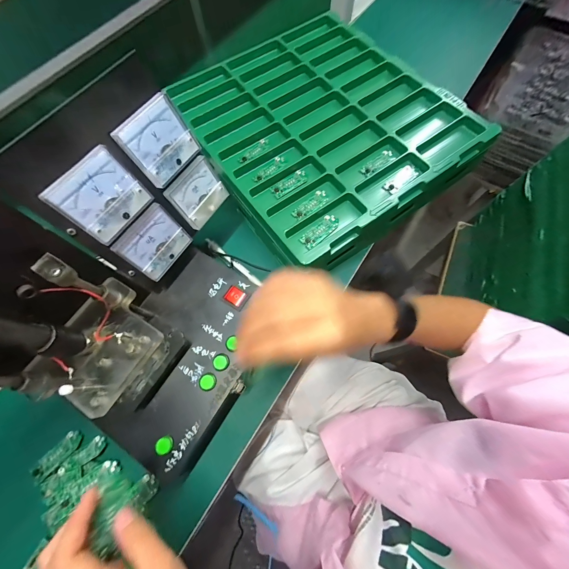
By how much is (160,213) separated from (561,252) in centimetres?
61.8

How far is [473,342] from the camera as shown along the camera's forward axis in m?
0.295

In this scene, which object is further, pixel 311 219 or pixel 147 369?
pixel 311 219

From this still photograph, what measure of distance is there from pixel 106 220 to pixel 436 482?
0.381m

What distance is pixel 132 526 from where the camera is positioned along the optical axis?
196 millimetres

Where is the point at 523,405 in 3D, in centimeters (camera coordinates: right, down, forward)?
(20.1, 10.2, 21.5)

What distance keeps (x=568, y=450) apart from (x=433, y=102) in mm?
480

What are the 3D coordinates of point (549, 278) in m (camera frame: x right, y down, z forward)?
(0.449, -0.011, 0.433)

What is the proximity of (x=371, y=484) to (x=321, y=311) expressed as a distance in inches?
8.30

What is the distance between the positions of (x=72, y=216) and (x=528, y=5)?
1090 mm

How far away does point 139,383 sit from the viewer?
260 mm

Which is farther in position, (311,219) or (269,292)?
(311,219)

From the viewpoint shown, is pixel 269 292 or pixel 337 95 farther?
pixel 337 95

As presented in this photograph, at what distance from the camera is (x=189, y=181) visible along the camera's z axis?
287mm

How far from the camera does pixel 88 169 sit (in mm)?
214

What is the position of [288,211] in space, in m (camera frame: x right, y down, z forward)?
(0.005, -0.100, 0.350)

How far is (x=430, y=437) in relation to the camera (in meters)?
0.267

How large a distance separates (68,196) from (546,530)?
0.412m

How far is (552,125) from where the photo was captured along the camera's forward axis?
0.619 metres

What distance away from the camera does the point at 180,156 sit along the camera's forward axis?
0.864 ft

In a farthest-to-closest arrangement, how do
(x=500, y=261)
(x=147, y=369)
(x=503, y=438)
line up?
1. (x=500, y=261)
2. (x=147, y=369)
3. (x=503, y=438)

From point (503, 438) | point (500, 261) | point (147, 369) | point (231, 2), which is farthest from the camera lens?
point (231, 2)

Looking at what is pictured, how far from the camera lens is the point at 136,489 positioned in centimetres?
28.8
